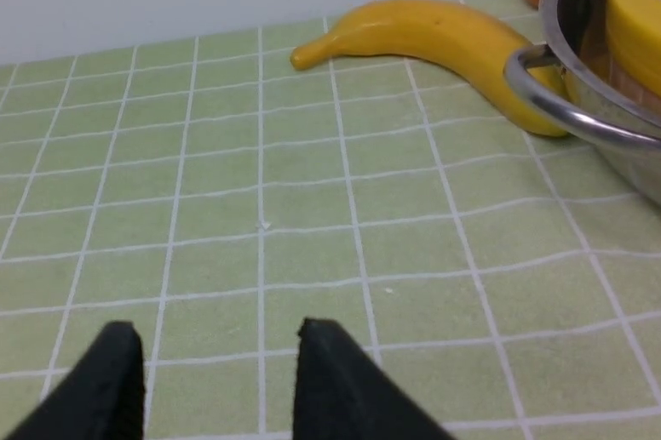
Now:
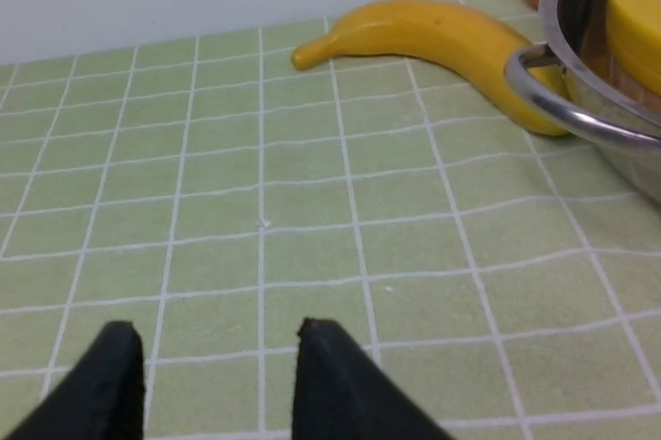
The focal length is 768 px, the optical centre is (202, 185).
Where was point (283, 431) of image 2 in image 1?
[283, 433]
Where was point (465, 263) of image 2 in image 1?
[465, 264]
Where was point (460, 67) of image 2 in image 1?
[460, 68]
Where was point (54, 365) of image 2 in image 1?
[54, 367]
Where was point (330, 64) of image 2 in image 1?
[330, 64]
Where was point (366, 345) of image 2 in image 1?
[367, 346]
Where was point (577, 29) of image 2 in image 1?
[577, 29]
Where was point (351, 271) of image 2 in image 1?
[351, 273]
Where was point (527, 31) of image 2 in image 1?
[527, 31]
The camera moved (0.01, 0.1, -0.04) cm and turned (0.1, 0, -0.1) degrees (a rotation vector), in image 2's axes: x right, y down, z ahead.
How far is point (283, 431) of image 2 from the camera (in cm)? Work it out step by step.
Same point in image 1: (283, 433)
Lens distortion: small
Corrected for the turn = (283, 433) rotated by (-0.1, 0, 0.1) degrees = (283, 435)
Shift in y = 435 - 431 = 4 px, too small to triangulate
Depth ~ 28.9 cm
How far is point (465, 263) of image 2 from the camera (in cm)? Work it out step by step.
Same point in image 1: (465, 264)
Lens distortion: small
Corrected for the turn = (465, 264) rotated by (-0.1, 0, 0.1) degrees = (465, 266)
Shift in y = 266 - 263 = 3 px, too small to triangulate
Depth ~ 34.3 cm
